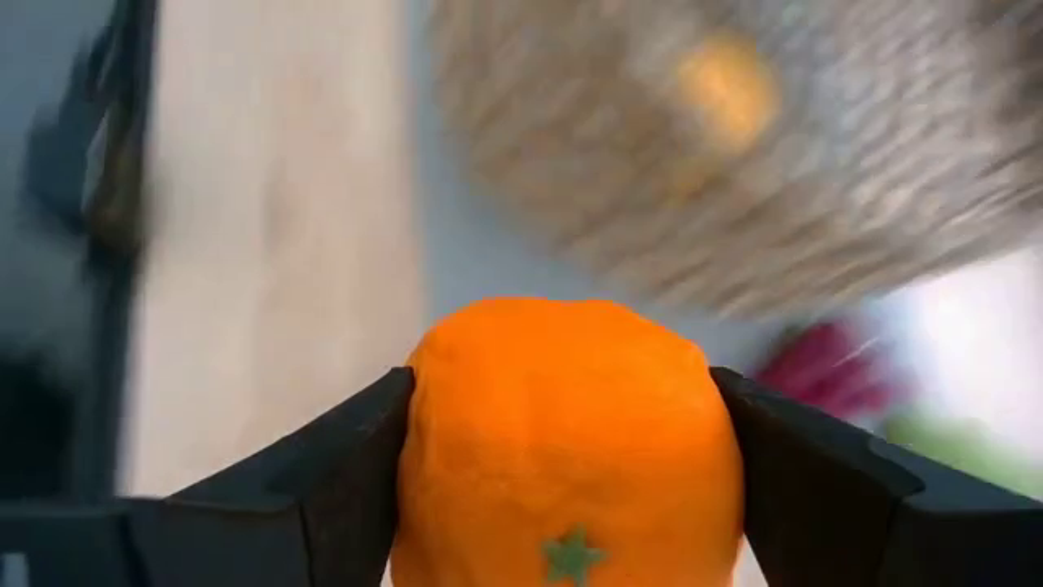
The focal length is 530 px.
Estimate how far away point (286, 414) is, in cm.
27.0
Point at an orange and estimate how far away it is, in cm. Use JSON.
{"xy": [571, 465], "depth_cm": 8.3}
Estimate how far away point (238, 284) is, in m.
0.280
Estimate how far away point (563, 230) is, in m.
0.336
